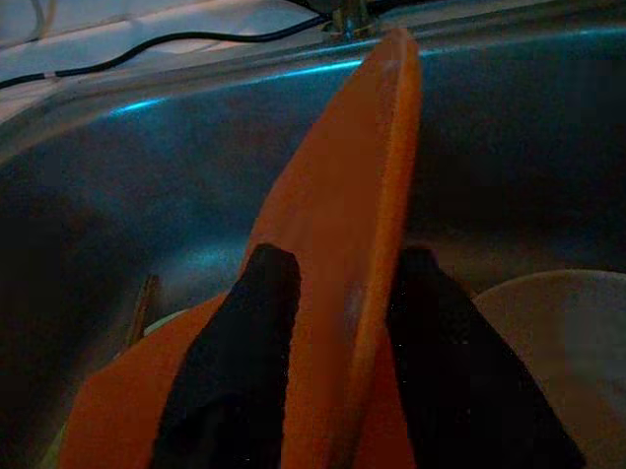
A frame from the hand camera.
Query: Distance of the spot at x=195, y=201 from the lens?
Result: 333 millimeters
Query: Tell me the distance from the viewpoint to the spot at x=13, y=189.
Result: 263 millimeters
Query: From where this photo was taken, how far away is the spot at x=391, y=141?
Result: 82 millimeters
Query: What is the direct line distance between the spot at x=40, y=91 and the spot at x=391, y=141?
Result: 408 millimeters
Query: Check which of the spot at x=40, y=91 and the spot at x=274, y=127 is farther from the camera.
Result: the spot at x=40, y=91
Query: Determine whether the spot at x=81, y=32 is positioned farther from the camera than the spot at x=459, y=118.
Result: yes
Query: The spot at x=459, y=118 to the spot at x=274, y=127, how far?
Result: 131 millimeters
